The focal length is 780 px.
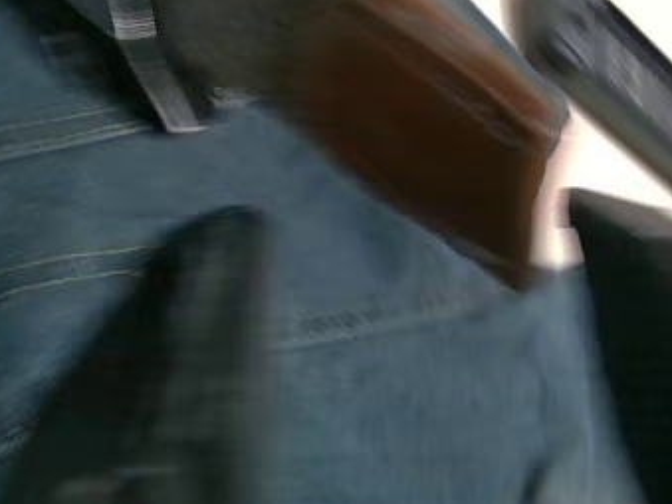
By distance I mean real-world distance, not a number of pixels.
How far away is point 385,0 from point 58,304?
0.143 m

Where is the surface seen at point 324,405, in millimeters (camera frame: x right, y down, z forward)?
(-3, 47, 243)

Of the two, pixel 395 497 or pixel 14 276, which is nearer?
pixel 14 276

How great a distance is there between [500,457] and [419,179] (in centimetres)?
20.9

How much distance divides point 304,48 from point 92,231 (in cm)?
14.1

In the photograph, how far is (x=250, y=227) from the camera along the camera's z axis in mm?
88

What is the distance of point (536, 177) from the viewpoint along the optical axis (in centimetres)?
8.3

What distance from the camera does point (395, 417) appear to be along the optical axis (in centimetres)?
25.9

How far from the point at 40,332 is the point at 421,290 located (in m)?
0.140

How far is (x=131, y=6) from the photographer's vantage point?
3.70 inches

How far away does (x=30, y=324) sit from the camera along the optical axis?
0.632 ft

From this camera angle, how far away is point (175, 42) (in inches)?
3.75

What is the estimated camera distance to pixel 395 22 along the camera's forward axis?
84mm

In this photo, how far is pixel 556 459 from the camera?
0.293 meters

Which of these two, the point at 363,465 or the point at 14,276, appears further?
the point at 363,465

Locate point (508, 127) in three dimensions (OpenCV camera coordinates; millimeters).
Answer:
(19, -13, 82)

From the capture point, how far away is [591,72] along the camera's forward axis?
46.5cm

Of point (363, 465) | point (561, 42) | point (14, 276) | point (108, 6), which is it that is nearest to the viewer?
point (108, 6)

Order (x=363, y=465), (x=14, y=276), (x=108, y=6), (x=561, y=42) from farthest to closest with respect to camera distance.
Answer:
(x=561, y=42)
(x=363, y=465)
(x=14, y=276)
(x=108, y=6)

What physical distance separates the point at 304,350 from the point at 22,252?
8.9 cm

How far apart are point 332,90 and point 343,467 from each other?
170mm

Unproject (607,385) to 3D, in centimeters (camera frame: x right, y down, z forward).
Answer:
(2.9, 1.4, 8.4)

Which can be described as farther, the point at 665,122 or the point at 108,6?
the point at 665,122
